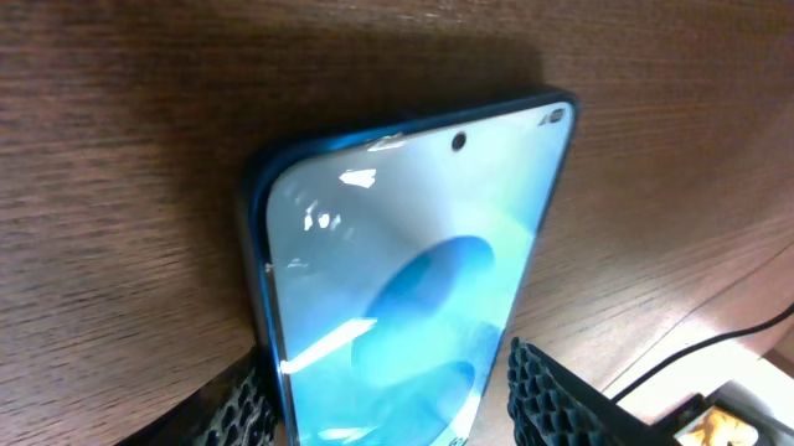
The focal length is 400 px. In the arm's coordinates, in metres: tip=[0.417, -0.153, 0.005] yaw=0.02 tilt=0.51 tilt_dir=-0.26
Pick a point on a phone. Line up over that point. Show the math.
Phone: pixel (390, 211)
Where the gripper would land: (387, 355)
Gap right in the picture ≈ 0.000 m
Gap up in the picture ≈ 0.042 m
Picture right, in the arm's axes = (cos(yaw), sin(yaw)) = (cos(0.02), sin(0.02)) = (1.000, 0.020)
Picture up, in the arm's axes = (-sin(yaw), cos(yaw)) = (-0.020, 1.000)
Move = gap right × picture right + gap up × picture up = 0.000 × (1.000, 0.020) + 0.042 × (-0.020, 1.000) = (-0.001, 0.042) m
New position = tip + move = (0.417, -0.153) + (-0.001, 0.042) = (0.416, -0.111) m
Distance to move = √((-0.001)² + 0.042²) = 0.042 m
Lined up before the move (within 0.02 m)? 0.042 ≥ 0.02, so no
